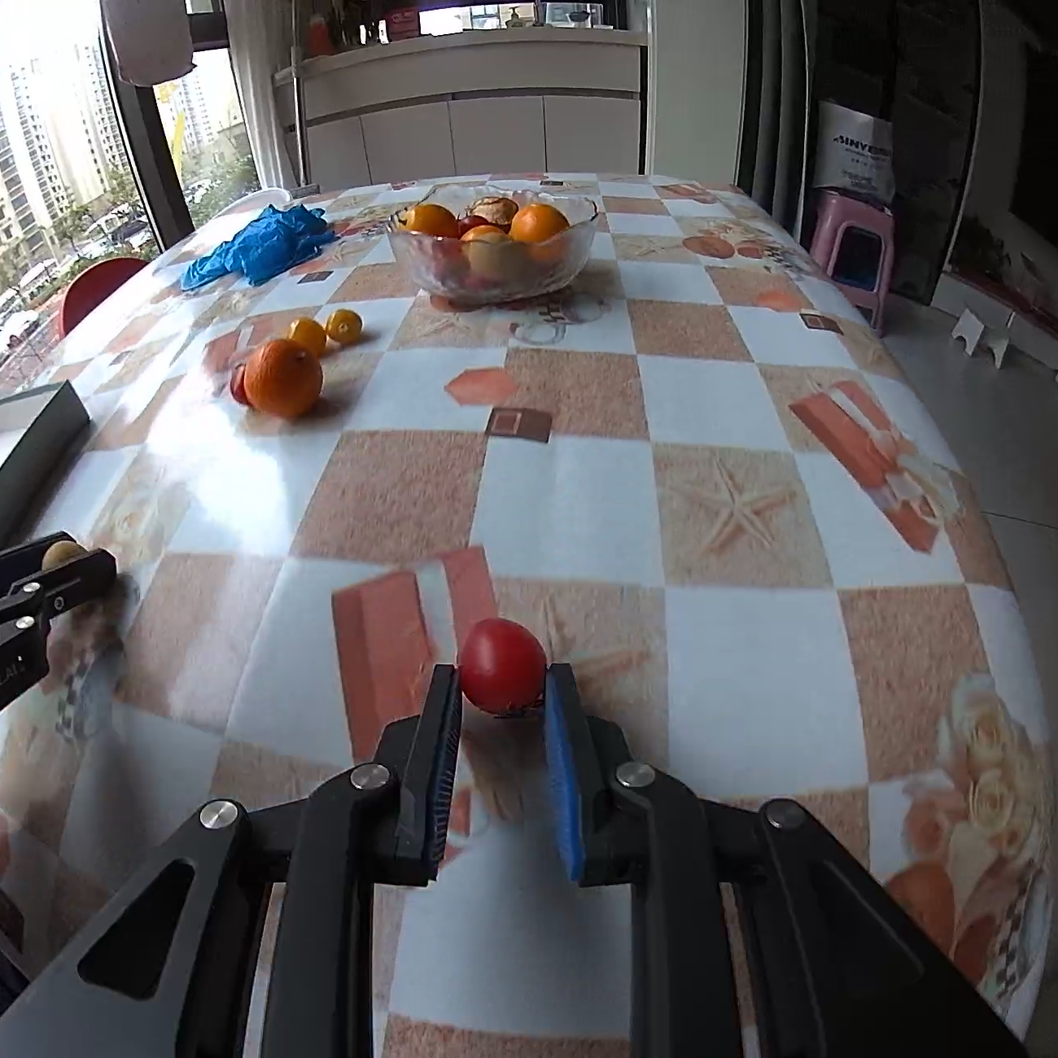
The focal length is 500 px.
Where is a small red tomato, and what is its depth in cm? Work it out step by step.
Position in the image: (501, 666)
Endpoints: (495, 717), (507, 619)
Size in pixels = sqrt((507 - 495)^2 + (717 - 619)^2) = 99 px
Physical size: about 2.3 cm
Distance from the camera = focal length * physical size / size in pixels = 500 * 2.3 / 99 = 11.6 cm
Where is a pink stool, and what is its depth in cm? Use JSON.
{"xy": [858, 253], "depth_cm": 106.3}
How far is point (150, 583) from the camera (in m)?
0.163
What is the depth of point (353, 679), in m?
0.138
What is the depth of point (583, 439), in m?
0.187
